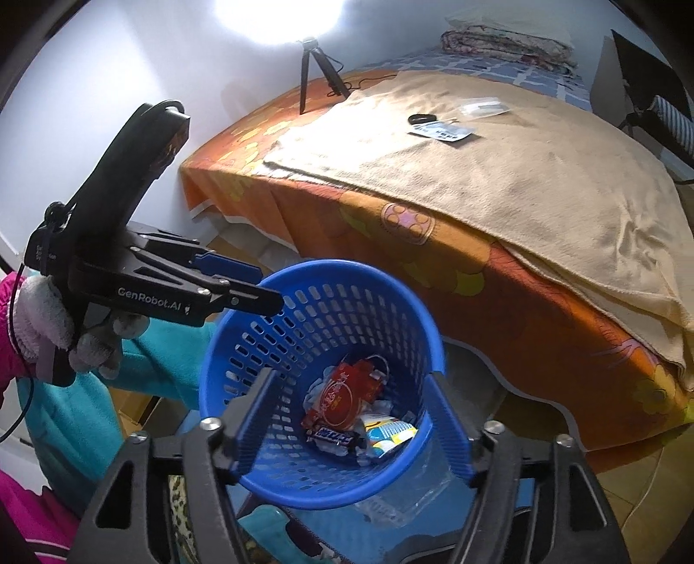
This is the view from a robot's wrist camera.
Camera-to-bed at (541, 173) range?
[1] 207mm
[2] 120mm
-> [1]
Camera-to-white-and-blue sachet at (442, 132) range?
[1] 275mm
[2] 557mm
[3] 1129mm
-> [1]
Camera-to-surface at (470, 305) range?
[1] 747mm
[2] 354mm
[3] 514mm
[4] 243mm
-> [4]
